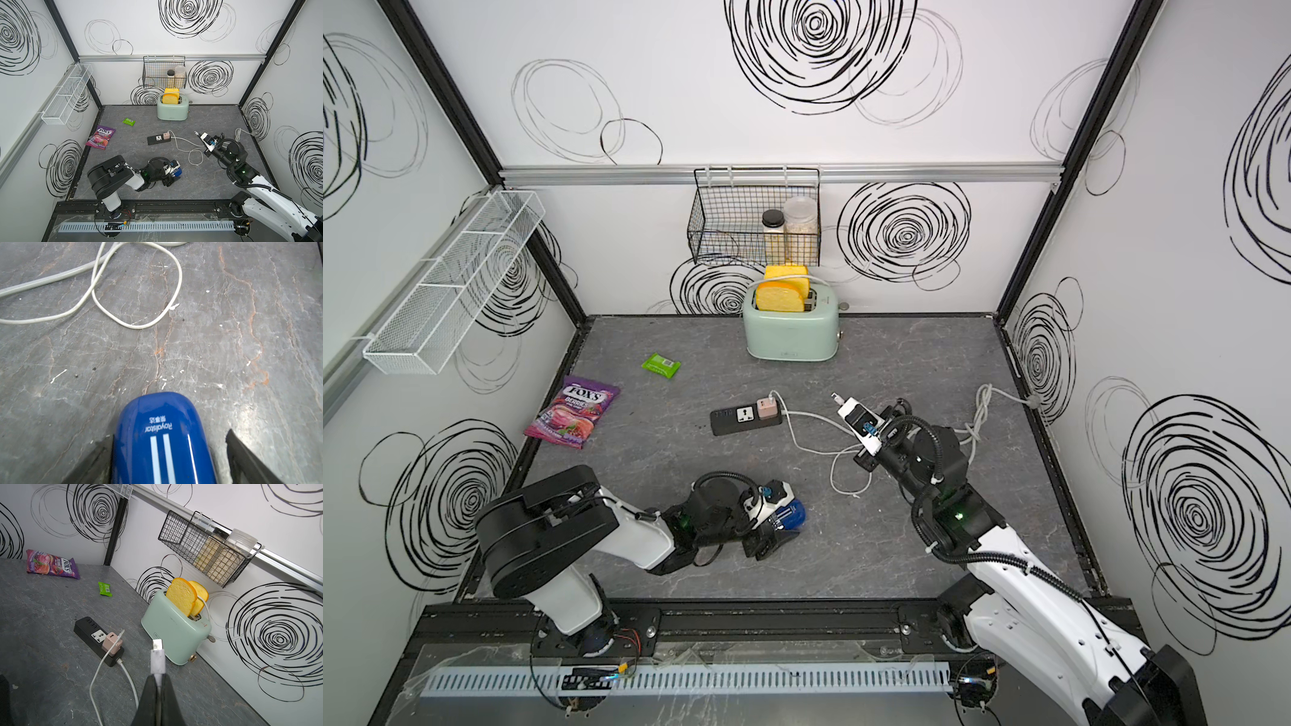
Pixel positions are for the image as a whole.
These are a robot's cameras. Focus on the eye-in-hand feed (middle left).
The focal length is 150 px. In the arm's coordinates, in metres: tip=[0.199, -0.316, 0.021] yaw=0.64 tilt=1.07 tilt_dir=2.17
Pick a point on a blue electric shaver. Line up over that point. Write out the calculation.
Blue electric shaver: pixel (160, 445)
Going straight down, the gripper lands at: (170, 442)
Gap right in the picture ≈ -0.006 m
Gap up in the picture ≈ -0.003 m
Picture right, in the arm's axes = (cos(yaw), sin(yaw)) = (cos(0.64), sin(0.64)) = (0.802, 0.597)
Picture up, in the arm's axes = (-sin(yaw), cos(yaw)) = (-0.597, 0.802)
Move = gap right × picture right + gap up × picture up = -0.006 × (0.802, 0.597) + (-0.003) × (-0.597, 0.802) = (-0.003, -0.006) m
New position = tip + move = (0.199, -0.316) + (-0.003, -0.006) = (0.196, -0.322) m
Length of the move = √((-0.003)² + (-0.006)²) = 0.007 m
Already lined up (within 0.02 m)? 0.007 < 0.02, so yes
